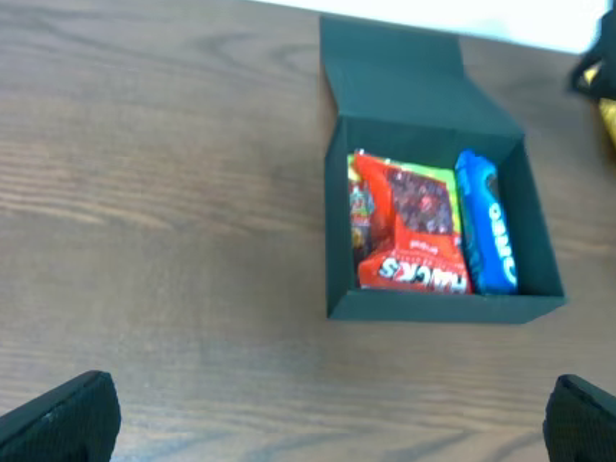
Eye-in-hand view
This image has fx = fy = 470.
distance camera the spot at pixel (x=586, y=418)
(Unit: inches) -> The spot at pixel (x=586, y=418) appears at a camera distance of 3.1 inches.
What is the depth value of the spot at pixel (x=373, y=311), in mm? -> The z-distance from the camera to the spot at pixel (x=373, y=311) is 413 millimeters.
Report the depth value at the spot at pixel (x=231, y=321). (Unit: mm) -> The z-distance from the camera to the spot at pixel (x=231, y=321) is 420 millimeters.
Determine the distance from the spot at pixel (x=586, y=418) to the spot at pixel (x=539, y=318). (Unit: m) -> The spot at pixel (x=539, y=318) lies at a distance from the spot at pixel (x=586, y=418) of about 0.439 meters.
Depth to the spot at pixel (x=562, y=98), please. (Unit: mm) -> The spot at pixel (x=562, y=98) sits 631 millimeters from the camera.
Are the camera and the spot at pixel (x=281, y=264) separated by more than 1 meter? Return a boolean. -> false
